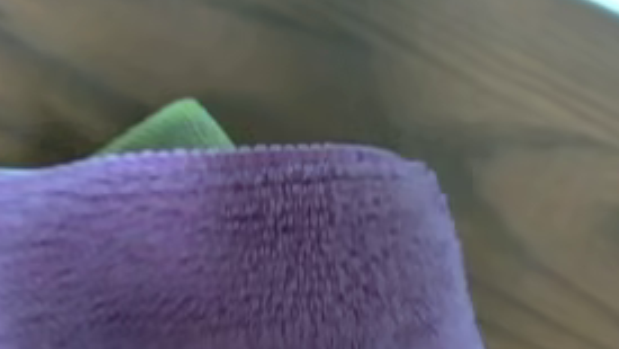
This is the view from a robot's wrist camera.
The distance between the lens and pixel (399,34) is 0.302 metres.
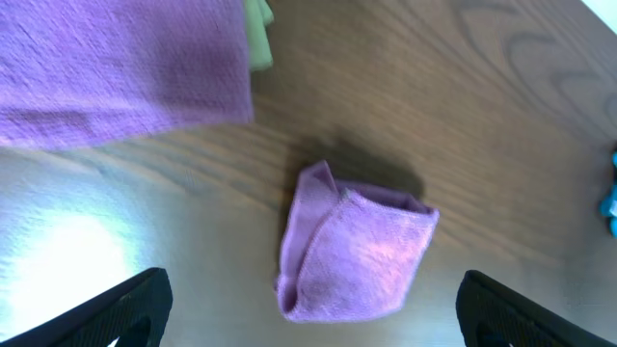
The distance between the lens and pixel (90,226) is 0.220 metres.
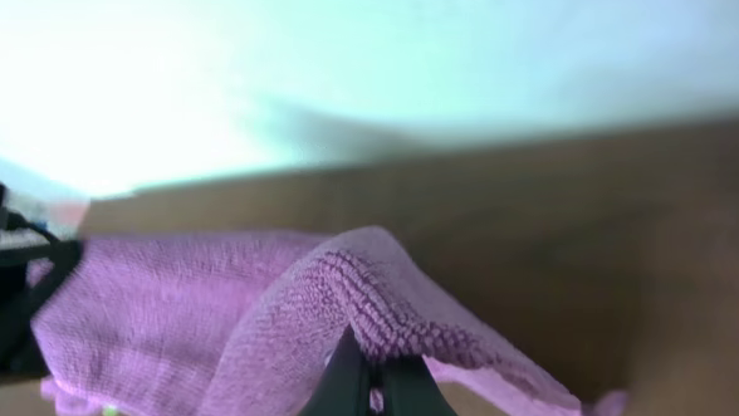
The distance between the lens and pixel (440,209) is 0.376 metres.
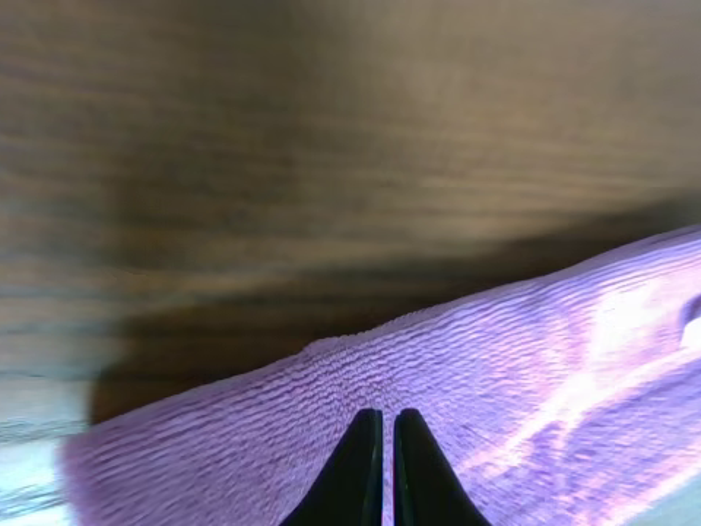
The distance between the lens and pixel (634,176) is 0.222 metres.
